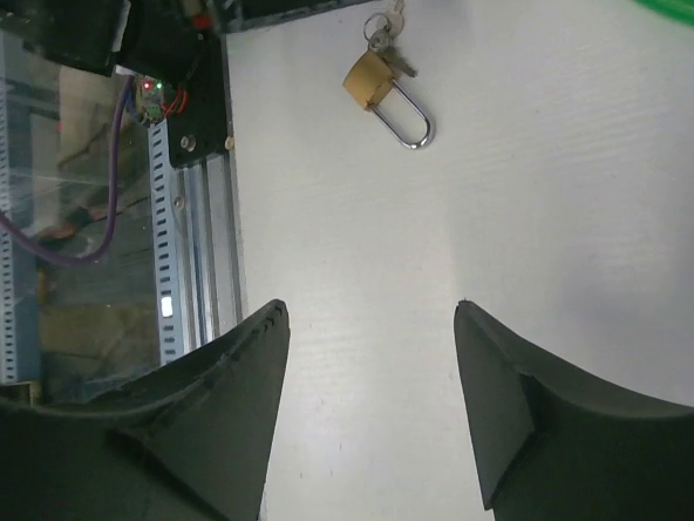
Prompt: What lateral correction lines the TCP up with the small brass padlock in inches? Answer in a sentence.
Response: Centering the tool tip on the small brass padlock calls for a sideways translation of 0.1in to the left.

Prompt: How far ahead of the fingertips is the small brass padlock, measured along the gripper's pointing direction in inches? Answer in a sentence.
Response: Moving straight along its axis, the tool tip reaches the level of the small brass padlock after 7.4in.

